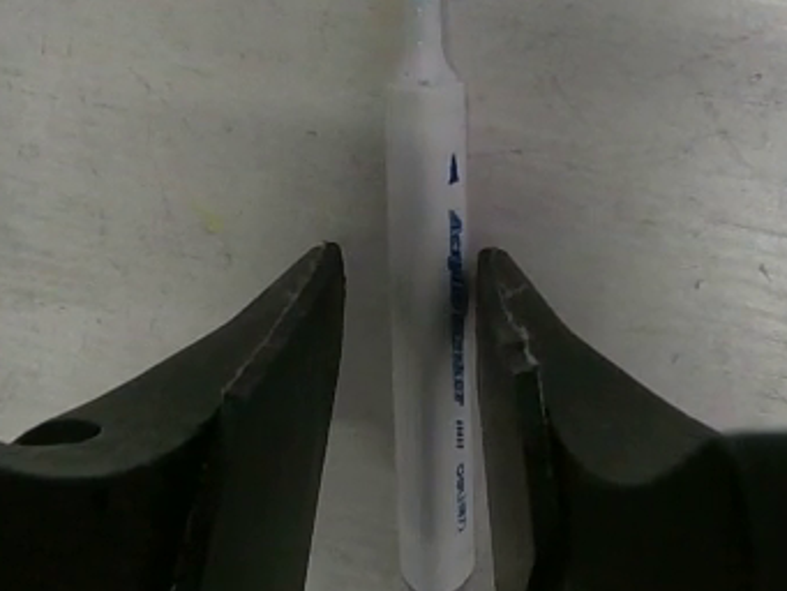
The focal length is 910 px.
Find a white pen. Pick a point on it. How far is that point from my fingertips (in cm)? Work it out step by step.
Where the fingertips would meet: pixel (407, 273), depth ≈ 14.9 cm
White pen: pixel (428, 95), depth ≈ 13.7 cm
Ahead = object depth - fingertip depth = 13.7 - 14.9 = -1.2 cm
Right of the fingertips ≈ 0.4 cm
Down from the fingertips ≈ -2.8 cm
Total distance = sqrt(ahead^2 + right^2 + down^2) = sqrt((-1.2)^2 + 0.4^2 + (-2.8)^2) = 3.1 cm
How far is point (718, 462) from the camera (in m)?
0.036
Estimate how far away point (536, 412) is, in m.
0.084
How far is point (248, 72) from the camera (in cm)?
15.1
